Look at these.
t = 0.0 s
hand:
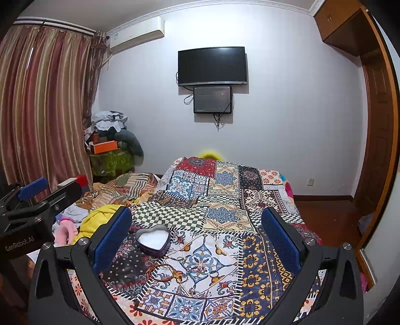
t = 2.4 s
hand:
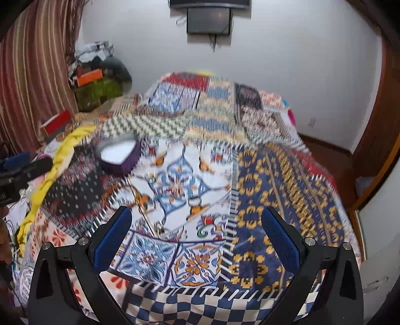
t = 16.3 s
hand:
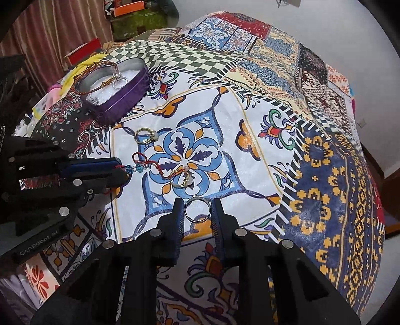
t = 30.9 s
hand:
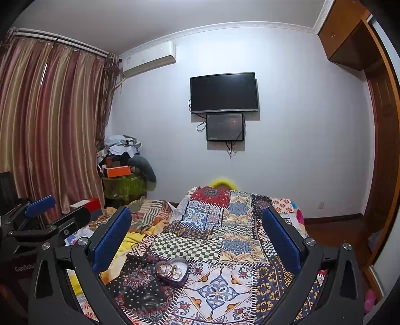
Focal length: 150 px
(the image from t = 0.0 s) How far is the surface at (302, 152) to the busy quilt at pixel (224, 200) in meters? Around 1.33 m
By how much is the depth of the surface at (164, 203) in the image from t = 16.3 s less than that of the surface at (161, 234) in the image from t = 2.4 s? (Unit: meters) 0.07 m
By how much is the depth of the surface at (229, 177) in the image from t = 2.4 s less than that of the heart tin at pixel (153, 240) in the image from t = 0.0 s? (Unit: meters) 0.12 m
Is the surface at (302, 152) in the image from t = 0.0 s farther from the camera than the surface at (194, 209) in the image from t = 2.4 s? Yes
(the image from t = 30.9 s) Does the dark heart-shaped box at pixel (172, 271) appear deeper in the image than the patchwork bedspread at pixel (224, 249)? No
